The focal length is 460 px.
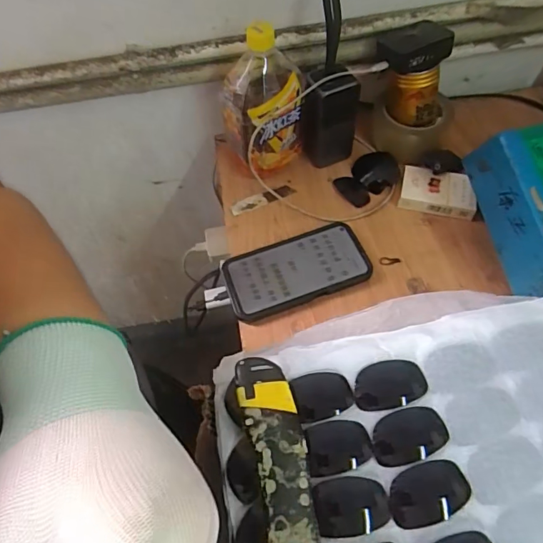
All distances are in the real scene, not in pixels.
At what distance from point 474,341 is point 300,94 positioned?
0.326 m

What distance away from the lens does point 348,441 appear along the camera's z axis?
0.377 meters

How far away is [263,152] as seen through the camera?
0.569 metres

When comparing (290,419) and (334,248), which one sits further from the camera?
(334,248)

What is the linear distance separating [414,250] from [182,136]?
366 millimetres

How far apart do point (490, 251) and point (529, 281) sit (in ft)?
0.374

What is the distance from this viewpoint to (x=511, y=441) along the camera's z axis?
0.348 m

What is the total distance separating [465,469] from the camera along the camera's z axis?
343mm

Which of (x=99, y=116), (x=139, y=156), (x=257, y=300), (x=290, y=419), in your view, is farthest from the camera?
(x=139, y=156)

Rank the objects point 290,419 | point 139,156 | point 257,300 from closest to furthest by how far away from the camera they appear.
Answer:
point 290,419
point 257,300
point 139,156

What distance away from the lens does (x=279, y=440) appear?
32.9 cm

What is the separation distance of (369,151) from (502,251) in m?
0.229

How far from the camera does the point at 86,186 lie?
762mm

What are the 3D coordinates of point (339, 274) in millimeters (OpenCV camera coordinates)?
(76, 1, 531)

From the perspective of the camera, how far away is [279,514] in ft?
1.023

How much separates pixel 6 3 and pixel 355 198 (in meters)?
0.509

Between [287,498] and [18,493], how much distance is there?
0.656 ft

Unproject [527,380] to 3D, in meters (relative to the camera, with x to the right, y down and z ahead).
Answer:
(0.191, 0.079, 0.365)

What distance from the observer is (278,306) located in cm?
52.1

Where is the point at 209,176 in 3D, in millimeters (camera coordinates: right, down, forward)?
(-106, -164, 759)

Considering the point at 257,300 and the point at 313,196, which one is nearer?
the point at 257,300

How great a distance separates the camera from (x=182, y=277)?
1026mm

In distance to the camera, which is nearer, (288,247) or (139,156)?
(288,247)
